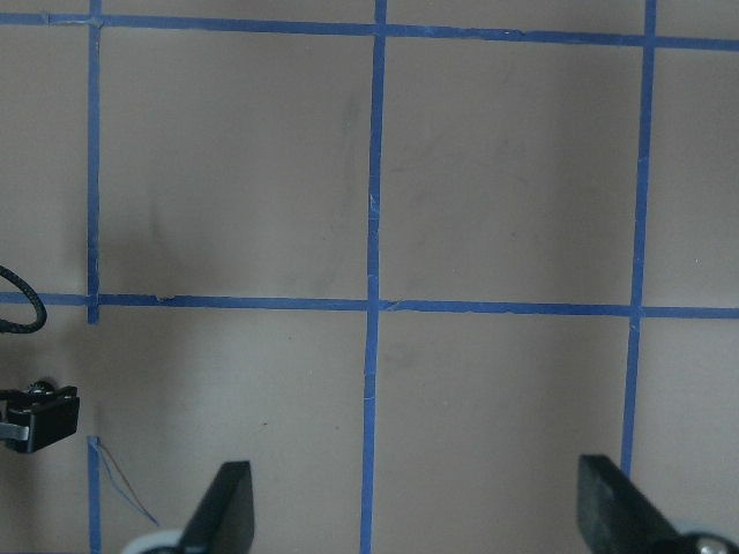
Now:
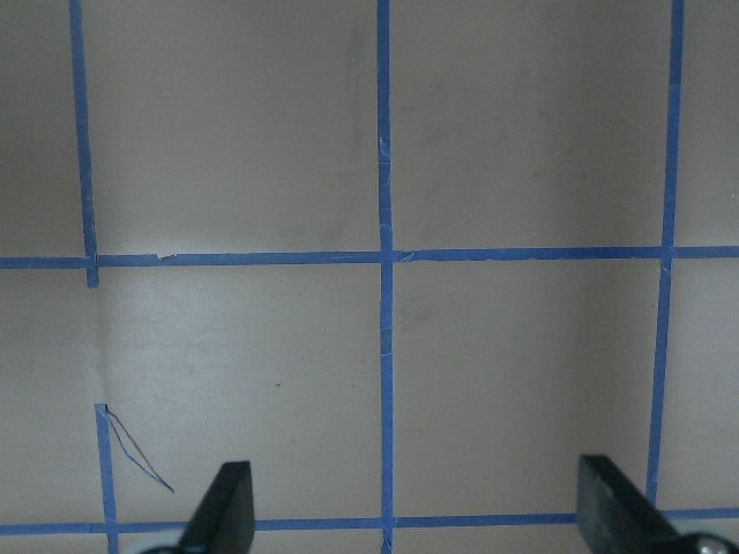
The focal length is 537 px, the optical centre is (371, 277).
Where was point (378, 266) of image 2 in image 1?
[364, 313]
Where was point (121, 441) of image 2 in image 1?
[111, 474]
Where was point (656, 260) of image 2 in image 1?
[625, 318]
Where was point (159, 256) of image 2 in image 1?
[158, 297]
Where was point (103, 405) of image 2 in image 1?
[95, 438]
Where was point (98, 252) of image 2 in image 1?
[100, 291]
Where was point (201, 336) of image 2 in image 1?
[193, 374]
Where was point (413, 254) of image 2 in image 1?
[398, 304]
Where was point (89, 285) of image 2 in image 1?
[89, 321]
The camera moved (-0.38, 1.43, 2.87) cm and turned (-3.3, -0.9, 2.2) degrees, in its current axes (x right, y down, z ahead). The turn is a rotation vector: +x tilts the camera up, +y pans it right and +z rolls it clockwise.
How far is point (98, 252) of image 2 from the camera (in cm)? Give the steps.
Match in image 1: (100, 291)
Lens distortion: small
Corrected for the turn = (100, 291) rotated by (3.3, 0.9, -2.2) degrees = (111, 270)
Shift in y = 270 - 252 = 18 px
Pixels from centre = 270 - 277 = -7 px
Depth = (focal length × move down - pixels from centre × move ahead) / shift = (537 × 1.43 - (-7) × 2.87) / 18 = (767.91 - (-20.09)) / 18 = 788 / 18 = 43.8 cm
